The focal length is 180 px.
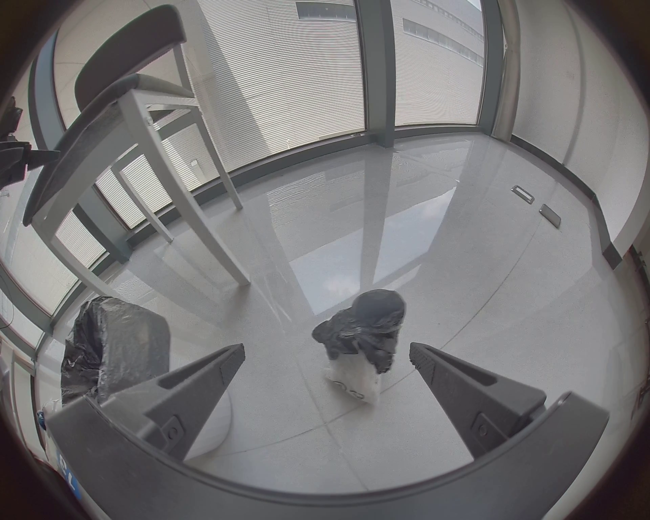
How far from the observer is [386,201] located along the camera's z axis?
0.53 metres

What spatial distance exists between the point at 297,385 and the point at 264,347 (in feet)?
0.32

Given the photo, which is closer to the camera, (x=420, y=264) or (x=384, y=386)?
(x=384, y=386)

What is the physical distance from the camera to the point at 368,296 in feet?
0.55

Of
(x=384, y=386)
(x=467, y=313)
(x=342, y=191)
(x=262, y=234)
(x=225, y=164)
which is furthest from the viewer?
(x=225, y=164)

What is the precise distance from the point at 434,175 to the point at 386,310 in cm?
72.9

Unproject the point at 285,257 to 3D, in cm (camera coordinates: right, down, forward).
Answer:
(-10.0, -0.7, 44.0)

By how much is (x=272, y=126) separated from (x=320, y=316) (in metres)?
0.85

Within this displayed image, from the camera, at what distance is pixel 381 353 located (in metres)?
0.15

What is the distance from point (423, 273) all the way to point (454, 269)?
82 millimetres

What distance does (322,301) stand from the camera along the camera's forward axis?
1.162 ft

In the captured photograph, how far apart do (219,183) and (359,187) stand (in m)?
0.61

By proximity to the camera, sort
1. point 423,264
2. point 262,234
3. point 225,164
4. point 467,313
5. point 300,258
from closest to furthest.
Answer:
point 467,313 < point 423,264 < point 300,258 < point 262,234 < point 225,164

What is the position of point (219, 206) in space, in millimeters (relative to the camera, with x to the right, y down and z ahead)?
(-454, -232, 665)

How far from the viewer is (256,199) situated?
0.65 meters

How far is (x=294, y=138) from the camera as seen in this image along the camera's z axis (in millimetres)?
763

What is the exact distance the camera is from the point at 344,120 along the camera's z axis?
78.9 cm

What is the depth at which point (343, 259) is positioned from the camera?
41.1 centimetres

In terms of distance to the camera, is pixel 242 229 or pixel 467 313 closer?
pixel 467 313

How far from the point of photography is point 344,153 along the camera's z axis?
0.82 m

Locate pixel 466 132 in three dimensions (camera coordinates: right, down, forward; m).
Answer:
(1.273, -1.142, 1.079)

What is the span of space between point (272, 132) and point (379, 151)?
545mm

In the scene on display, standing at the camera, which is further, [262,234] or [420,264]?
[262,234]
